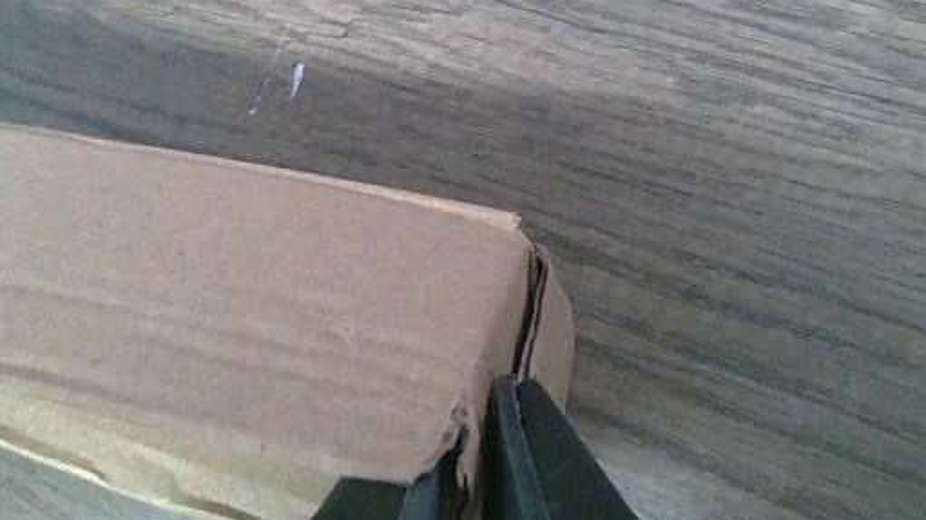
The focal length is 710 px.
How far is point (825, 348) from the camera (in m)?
0.171
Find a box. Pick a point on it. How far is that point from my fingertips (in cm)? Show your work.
Where the fingertips would meet: pixel (472, 423), depth ≈ 9.5 cm
Box: pixel (207, 336), depth ≈ 8.7 cm
Ahead = object depth - fingertip depth = 8.7 - 9.5 = -0.8 cm
Right of the fingertips ≈ -3.3 cm
Down from the fingertips ≈ -1.4 cm
Total distance = √(ahead² + right² + down²) = √((-0.8)² + (-3.3)² + (-1.4)²) = 3.7 cm
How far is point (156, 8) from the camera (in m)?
0.249
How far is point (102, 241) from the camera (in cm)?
10.2
